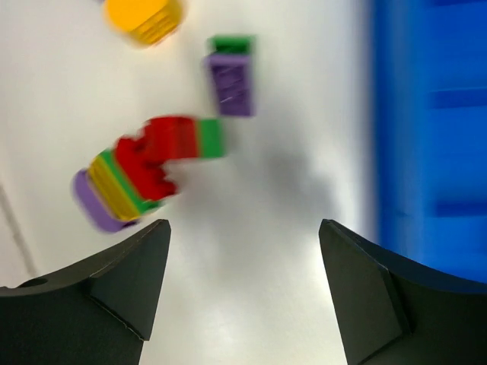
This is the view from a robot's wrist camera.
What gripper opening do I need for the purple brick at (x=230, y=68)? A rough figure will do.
roughly 3 cm
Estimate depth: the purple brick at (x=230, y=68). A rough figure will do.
roughly 21 cm
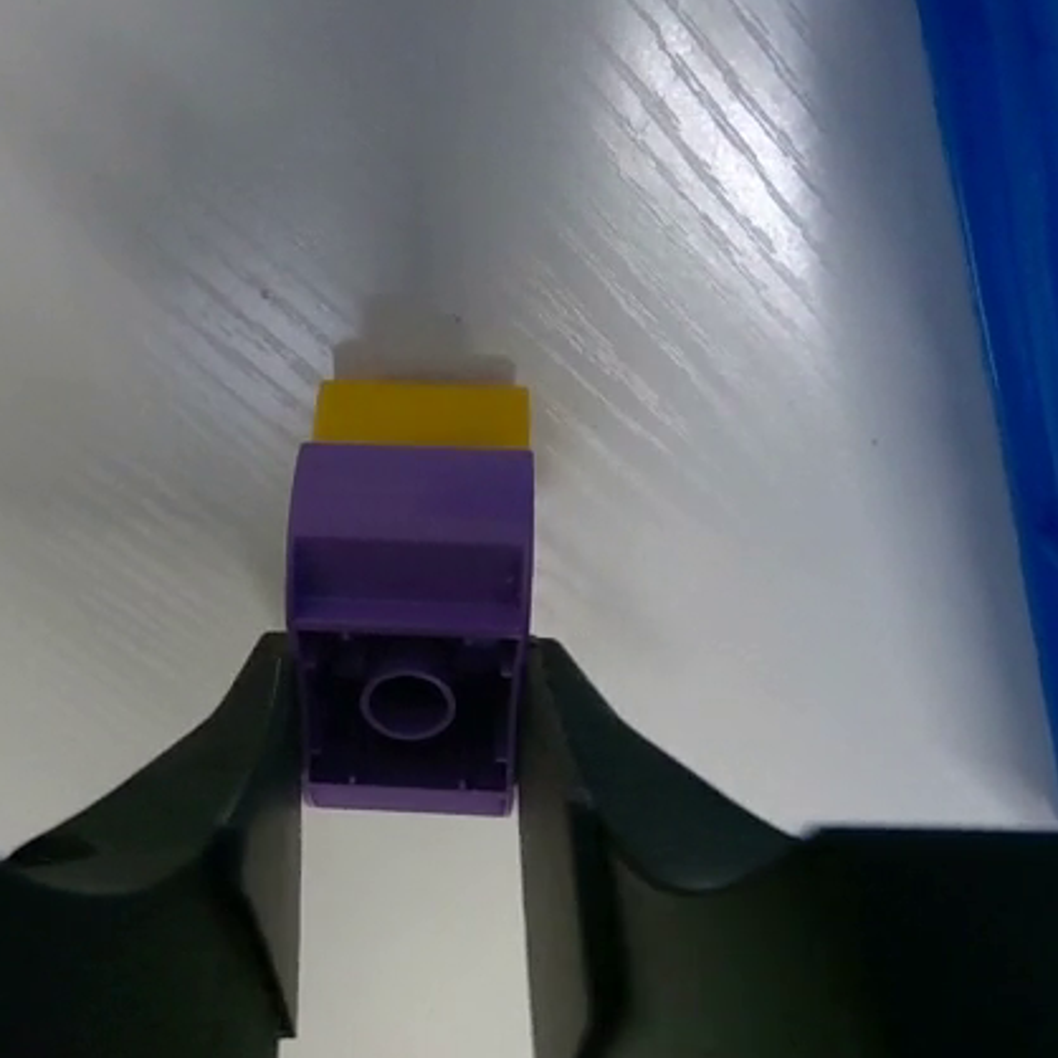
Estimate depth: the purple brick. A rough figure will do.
roughly 13 cm
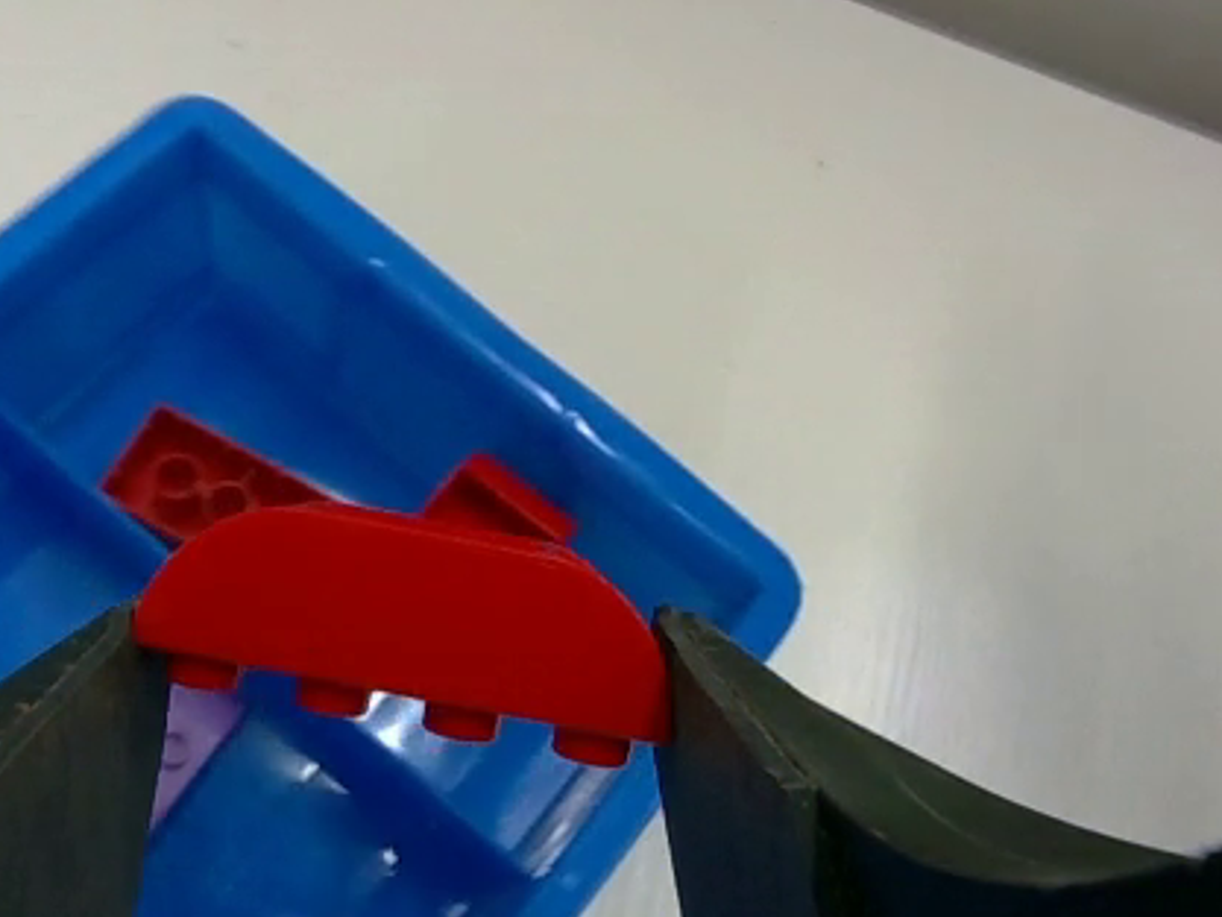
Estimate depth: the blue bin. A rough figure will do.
roughly 30 cm
